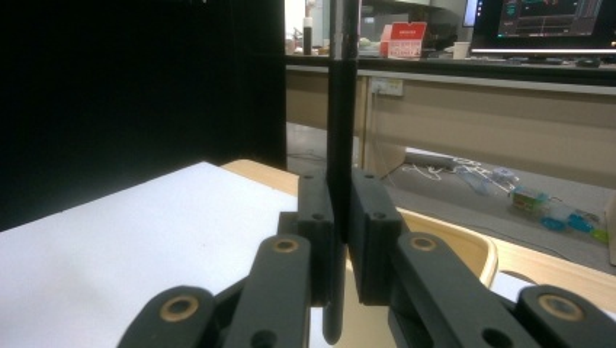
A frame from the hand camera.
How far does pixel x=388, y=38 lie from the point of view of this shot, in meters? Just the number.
1.603
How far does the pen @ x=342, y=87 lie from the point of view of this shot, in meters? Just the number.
0.076
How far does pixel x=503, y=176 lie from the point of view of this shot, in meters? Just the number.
1.970
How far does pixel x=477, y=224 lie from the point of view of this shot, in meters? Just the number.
1.527
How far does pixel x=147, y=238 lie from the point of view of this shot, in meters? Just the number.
0.398
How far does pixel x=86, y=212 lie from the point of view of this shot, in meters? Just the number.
0.456
